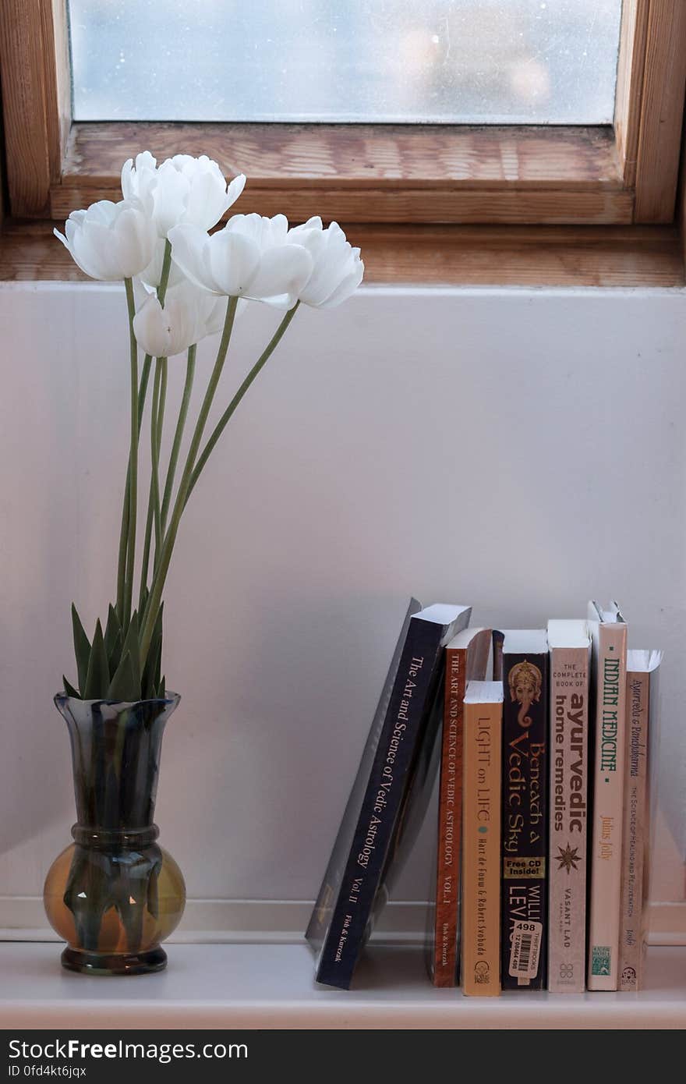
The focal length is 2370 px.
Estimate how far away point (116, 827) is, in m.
1.494
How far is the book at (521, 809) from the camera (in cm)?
149.0
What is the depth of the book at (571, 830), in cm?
148.9
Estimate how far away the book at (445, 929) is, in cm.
149.7
